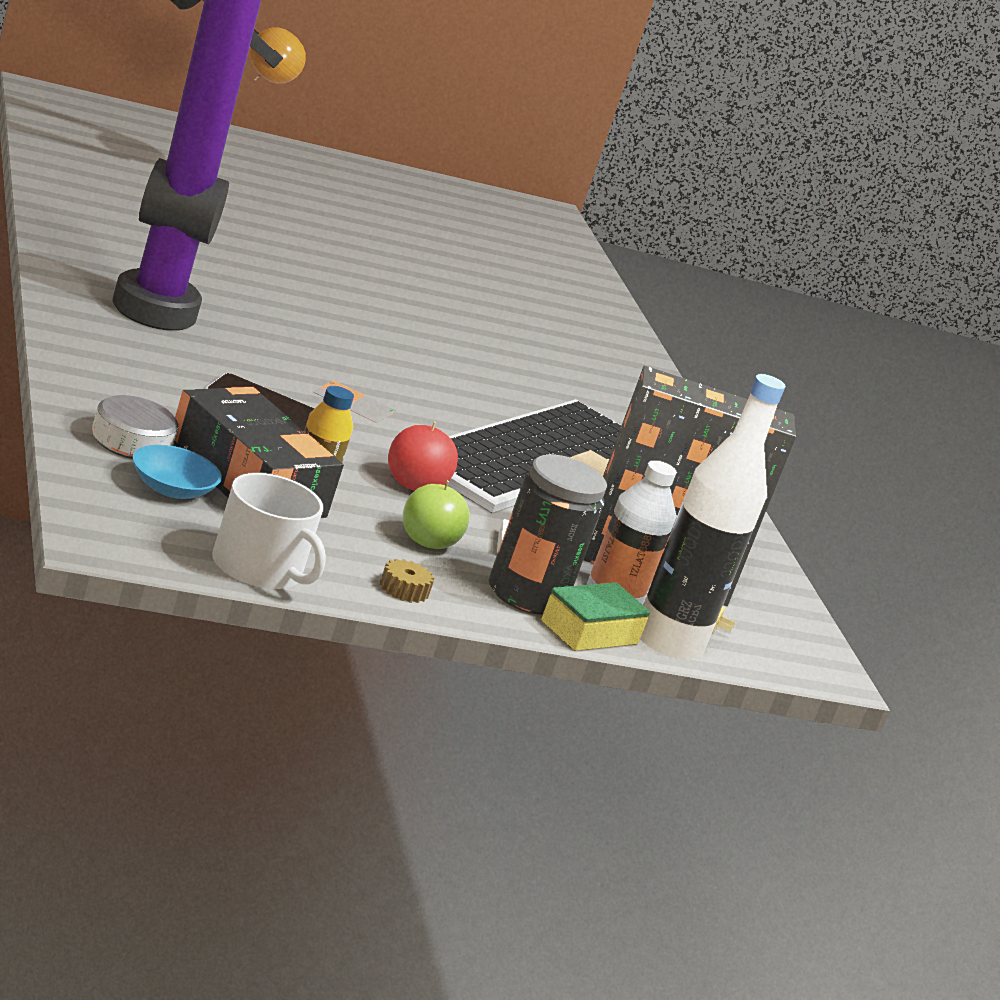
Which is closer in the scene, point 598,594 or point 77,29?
point 598,594

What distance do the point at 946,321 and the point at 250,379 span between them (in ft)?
12.138

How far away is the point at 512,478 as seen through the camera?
270.7 cm

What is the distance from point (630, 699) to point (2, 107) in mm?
1357

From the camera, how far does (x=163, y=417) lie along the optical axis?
8.255ft

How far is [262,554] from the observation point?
2.315m

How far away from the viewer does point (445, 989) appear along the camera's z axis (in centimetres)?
305.5

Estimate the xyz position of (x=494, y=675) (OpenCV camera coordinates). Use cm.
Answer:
(-0.9, 27.6, 382.3)

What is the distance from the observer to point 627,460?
2.558 m

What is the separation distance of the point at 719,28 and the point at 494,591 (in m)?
3.530

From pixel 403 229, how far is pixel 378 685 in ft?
2.375

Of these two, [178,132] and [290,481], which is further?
[178,132]

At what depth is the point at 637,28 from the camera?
361.5cm

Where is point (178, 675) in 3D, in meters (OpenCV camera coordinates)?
(-0.467, 0.255, 3.527)

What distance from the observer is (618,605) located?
2.445 metres

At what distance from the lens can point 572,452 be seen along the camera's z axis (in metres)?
2.819

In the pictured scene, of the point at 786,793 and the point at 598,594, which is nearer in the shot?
the point at 598,594
